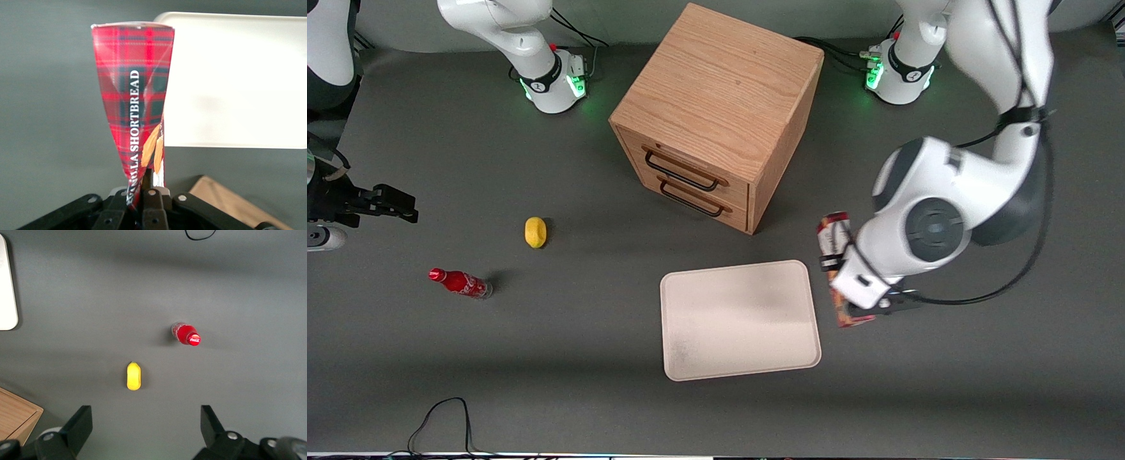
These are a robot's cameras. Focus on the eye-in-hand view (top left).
How distant is the box at pixel 135,100 from the spot at 203,92? Tell me briefly. Around 12.6 inches.
How distant is the spot at 138,86 from the spot at 270,202? Tell me briefly. Around 21.1 inches.
How distant is the spot at 105,66 from the spot at 77,176? Tell me briefly. Around 16.9 inches.
